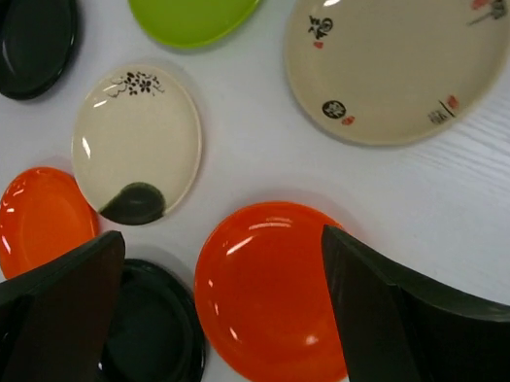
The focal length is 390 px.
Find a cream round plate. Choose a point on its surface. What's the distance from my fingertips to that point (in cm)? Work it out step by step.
Where the fingertips would meet: pixel (222, 237), depth ≈ 14.9 cm
Cream round plate: pixel (399, 36), depth ≈ 28.2 cm
Forward = object depth - fingertip depth = 28.2 - 14.9 = 13.3 cm
Right of the fingertips ≈ 12.7 cm
Down from the fingertips ≈ -13.1 cm
Straight-line distance = √(forward² + right² + down²) = √(13.3² + 12.7² + (-13.1)²) = 22.6 cm
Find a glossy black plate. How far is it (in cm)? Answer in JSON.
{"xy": [30, 23], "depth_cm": 42.9}
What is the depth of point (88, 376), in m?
0.113
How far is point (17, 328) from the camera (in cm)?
7.8
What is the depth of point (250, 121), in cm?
33.0
